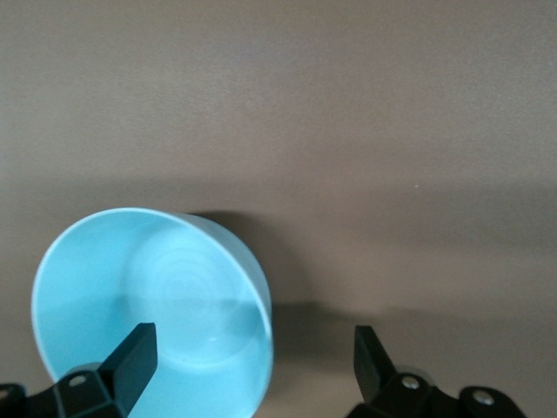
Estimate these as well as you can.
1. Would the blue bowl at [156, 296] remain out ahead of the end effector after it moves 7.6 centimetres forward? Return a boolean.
false
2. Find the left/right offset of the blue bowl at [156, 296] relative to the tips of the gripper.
Lining my fingers up with the blue bowl at [156, 296] takes a sideways move of 6.1 centimetres to the left.
